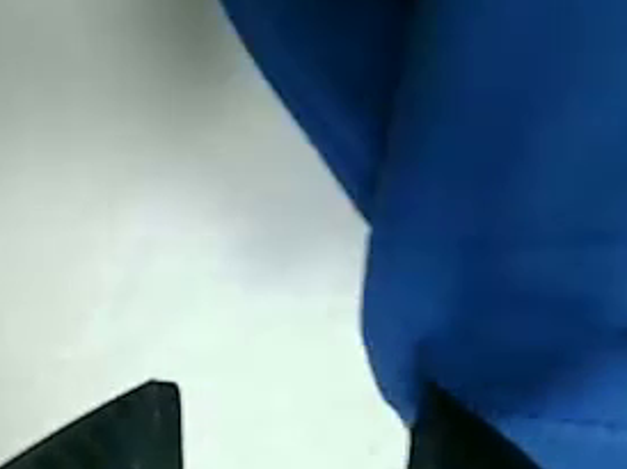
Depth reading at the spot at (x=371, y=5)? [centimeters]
12.7
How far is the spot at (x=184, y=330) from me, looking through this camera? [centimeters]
16.5
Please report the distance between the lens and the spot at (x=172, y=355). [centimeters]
16.6
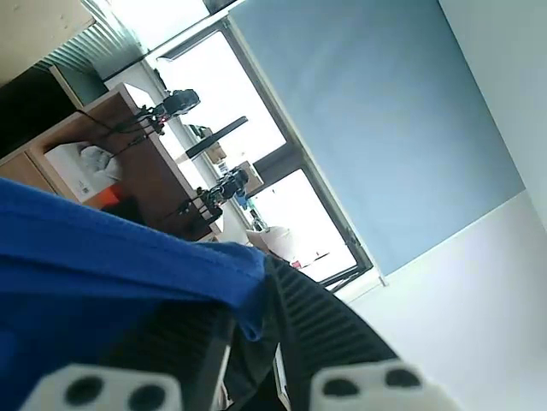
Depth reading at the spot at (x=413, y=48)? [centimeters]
222.5
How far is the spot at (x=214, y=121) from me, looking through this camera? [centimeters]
251.4
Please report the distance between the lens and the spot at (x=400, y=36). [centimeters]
221.3
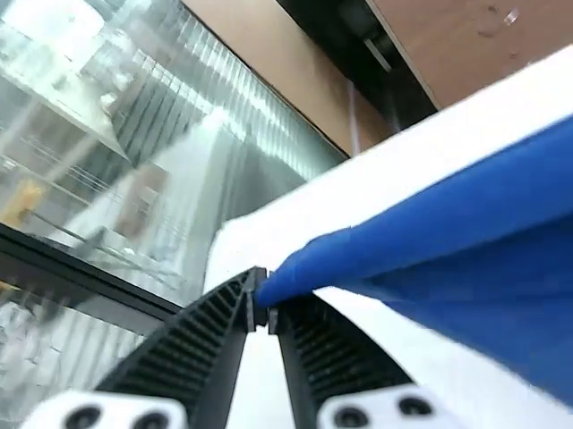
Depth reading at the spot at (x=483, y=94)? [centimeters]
51.9
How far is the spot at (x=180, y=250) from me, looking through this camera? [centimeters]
78.9
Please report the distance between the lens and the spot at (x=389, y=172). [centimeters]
55.2
